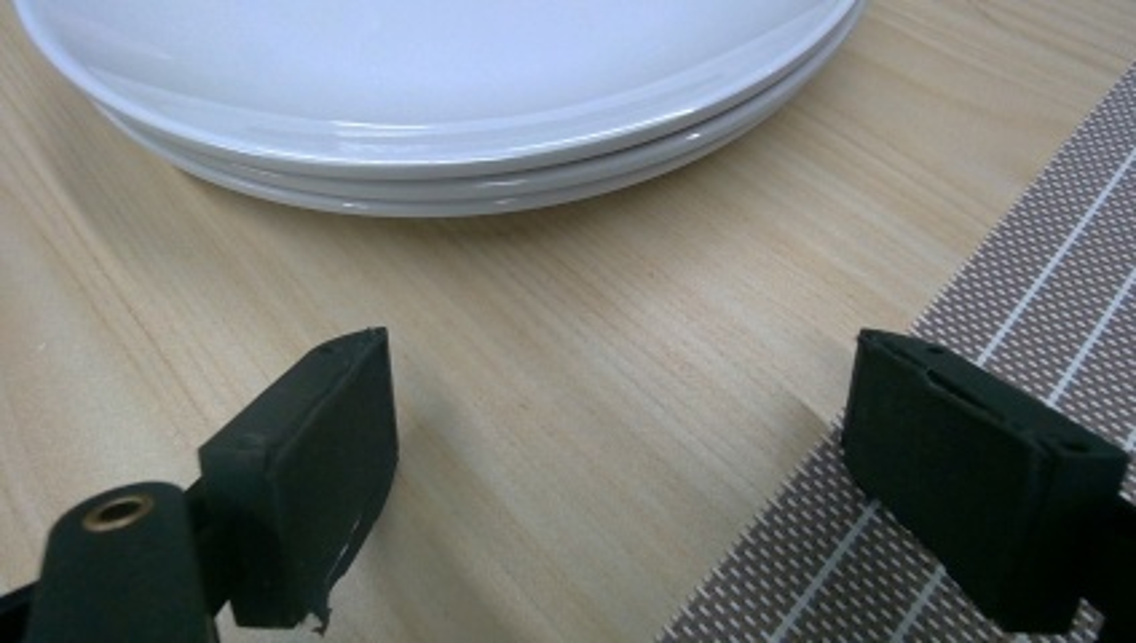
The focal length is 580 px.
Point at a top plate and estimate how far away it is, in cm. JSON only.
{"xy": [427, 87], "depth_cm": 14.5}
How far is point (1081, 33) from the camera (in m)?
0.158
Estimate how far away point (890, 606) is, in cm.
9.0
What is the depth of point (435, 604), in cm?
9.1
